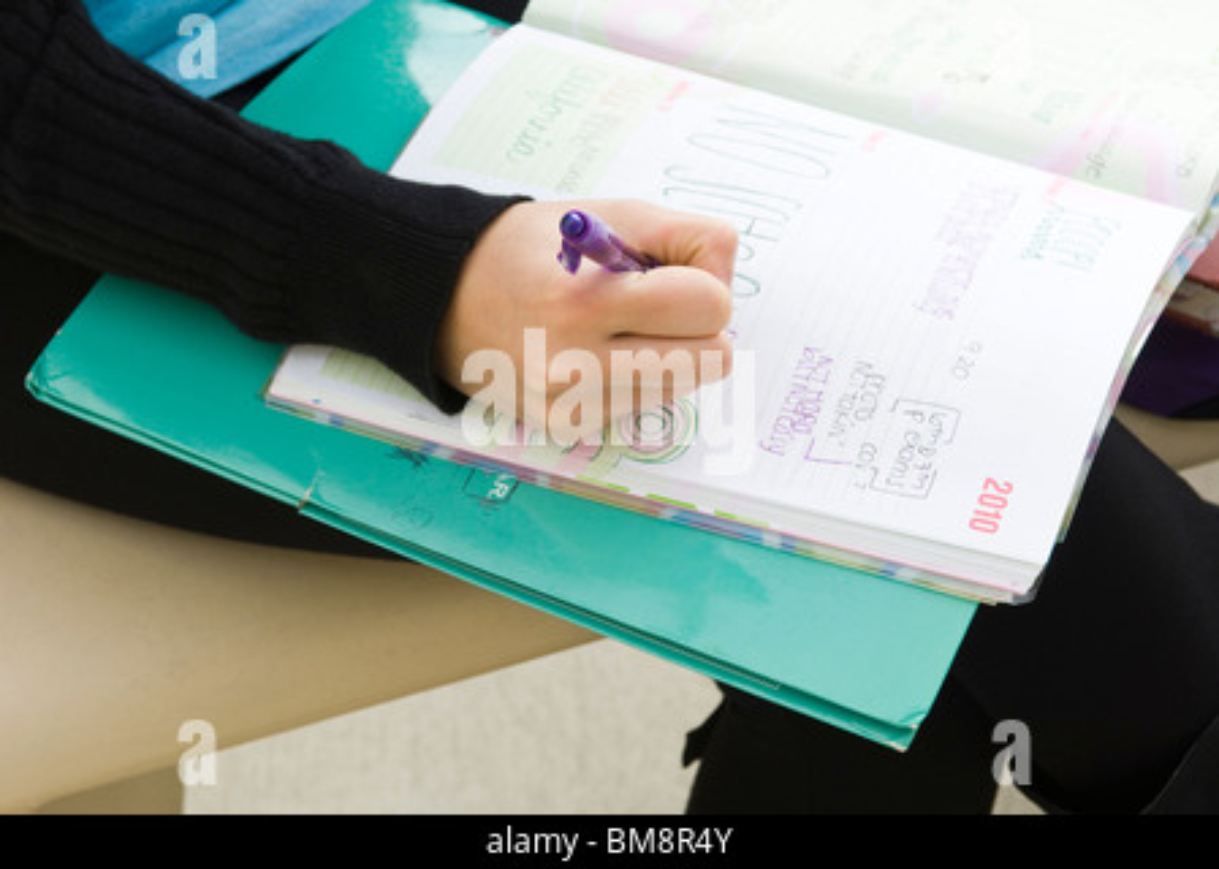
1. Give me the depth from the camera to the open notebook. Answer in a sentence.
The camera's distance to the open notebook comes out to 24.4 inches.
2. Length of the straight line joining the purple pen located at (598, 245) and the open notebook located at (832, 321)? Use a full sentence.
The actual distance between the purple pen located at (598, 245) and the open notebook located at (832, 321) is close to 3.4 inches.
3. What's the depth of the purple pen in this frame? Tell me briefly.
The depth of the purple pen is 22.4 inches.
